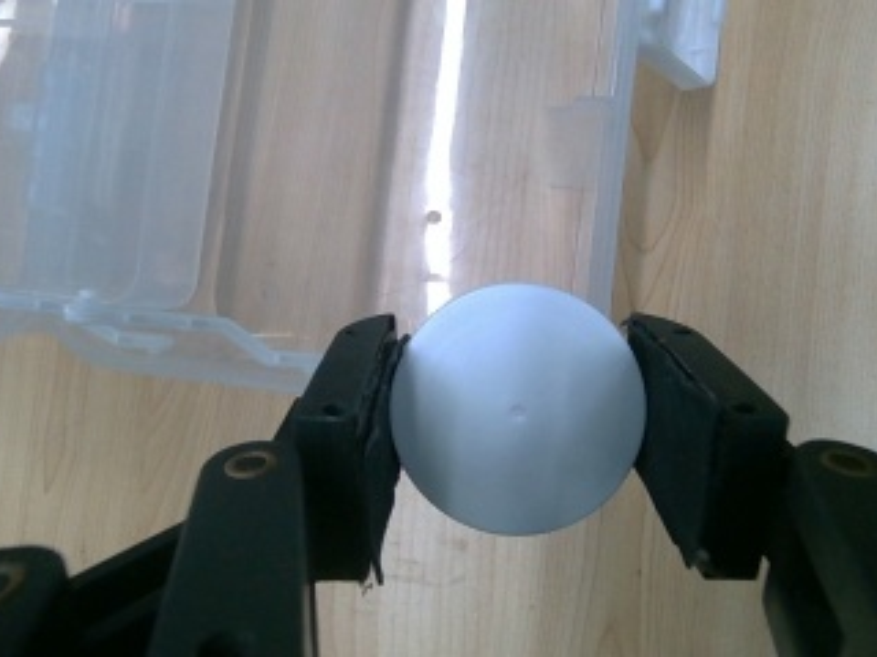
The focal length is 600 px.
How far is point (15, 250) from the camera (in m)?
0.318
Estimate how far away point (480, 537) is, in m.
0.276
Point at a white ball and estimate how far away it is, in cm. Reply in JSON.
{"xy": [519, 395], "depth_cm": 8.9}
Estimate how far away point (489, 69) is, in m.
0.283
